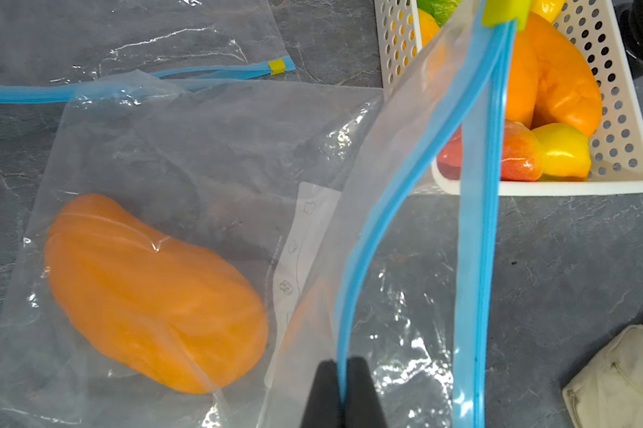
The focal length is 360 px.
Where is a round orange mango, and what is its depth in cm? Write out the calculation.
Pixel: (158, 302)
Endpoints: (45, 245), (261, 356)
Span in pixels = sqrt((261 - 45)^2 + (356 - 245)^2) = 243 px
Real span: about 15.8 cm
Distance = focal length * real span / span in pixels = 360 * 15.8 / 243 = 23.4 cm
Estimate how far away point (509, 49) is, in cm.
7.7
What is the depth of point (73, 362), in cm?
24.4
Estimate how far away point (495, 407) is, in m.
0.33
